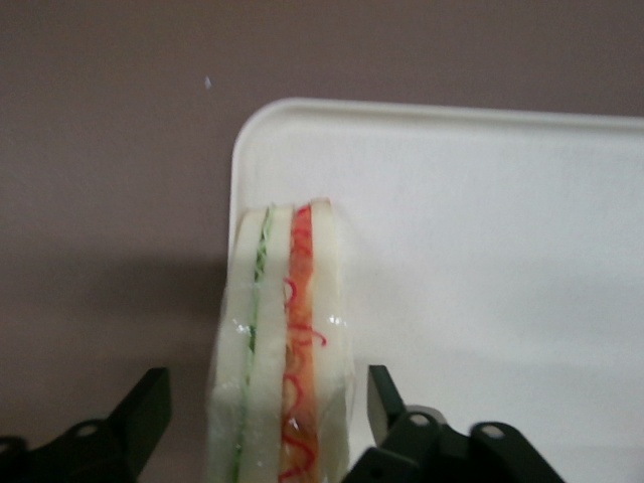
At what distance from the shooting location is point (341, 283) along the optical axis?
0.221 meters

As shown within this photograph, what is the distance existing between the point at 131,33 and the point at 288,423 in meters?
0.223

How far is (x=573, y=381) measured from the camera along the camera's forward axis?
0.223 meters

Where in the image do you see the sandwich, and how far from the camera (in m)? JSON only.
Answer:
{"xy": [282, 352], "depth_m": 0.150}

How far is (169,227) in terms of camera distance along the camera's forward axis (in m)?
0.221

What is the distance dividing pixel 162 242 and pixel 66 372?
9.3 centimetres

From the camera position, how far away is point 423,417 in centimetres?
11.0

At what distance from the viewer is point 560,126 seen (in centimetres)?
22.2

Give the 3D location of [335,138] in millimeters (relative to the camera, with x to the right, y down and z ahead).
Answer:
(6, -61, 220)

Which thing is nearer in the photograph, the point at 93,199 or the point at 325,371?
the point at 325,371

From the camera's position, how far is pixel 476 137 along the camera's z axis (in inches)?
8.71

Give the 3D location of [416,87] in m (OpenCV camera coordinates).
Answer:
(0.052, -0.091, 0.221)

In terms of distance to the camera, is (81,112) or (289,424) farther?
(81,112)

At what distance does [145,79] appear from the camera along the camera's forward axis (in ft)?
0.721

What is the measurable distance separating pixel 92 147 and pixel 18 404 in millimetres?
151

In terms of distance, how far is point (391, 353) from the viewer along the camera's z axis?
0.222 m

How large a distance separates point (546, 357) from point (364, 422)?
111 mm
